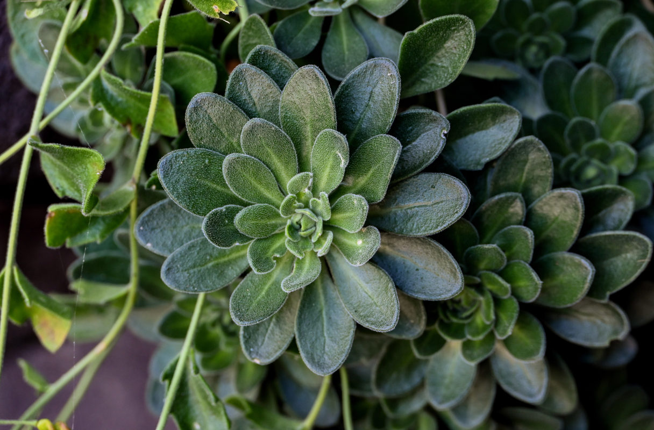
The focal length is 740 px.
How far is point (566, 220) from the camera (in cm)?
30.5
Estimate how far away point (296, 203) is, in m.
0.282
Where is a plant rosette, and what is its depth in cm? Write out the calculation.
Position in the image: (306, 205)
Opposite edges: (139, 239), (460, 181)
Apparent size = sqrt((460 - 139)^2 + (239 - 181)^2) = 326 px
Actual size ≈ 12.2 cm
Depth = focal length * actual size / apparent size = 740 * 12.2 / 326 = 27.7 cm
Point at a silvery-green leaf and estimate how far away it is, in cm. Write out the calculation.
Position in the image: (306, 111)
Opposite edges: (303, 171), (309, 65)
Apparent size = sqrt((309 - 303)^2 + (171 - 65)^2) = 106 px
Actual size ≈ 3.9 cm
Depth = focal length * actual size / apparent size = 740 * 3.9 / 106 = 27.2 cm
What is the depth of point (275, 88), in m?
0.272
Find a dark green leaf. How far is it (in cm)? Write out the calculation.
Position in the image: (421, 205)
Opposite edges: (368, 219), (469, 191)
Apparent size = sqrt((469 - 368)^2 + (219 - 191)^2) = 105 px
Actual size ≈ 3.8 cm
Depth = focal length * actual size / apparent size = 740 * 3.8 / 105 = 26.8 cm
